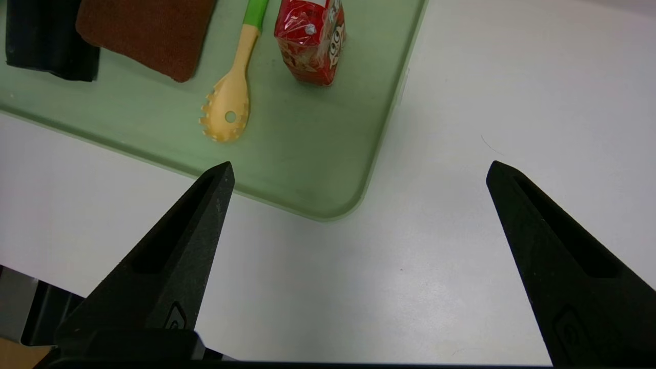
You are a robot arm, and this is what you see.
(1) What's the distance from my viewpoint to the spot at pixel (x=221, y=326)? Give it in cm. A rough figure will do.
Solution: 29 cm
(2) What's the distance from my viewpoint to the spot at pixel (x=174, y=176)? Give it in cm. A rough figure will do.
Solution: 30 cm
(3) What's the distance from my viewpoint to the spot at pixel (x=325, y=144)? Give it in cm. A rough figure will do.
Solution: 28 cm
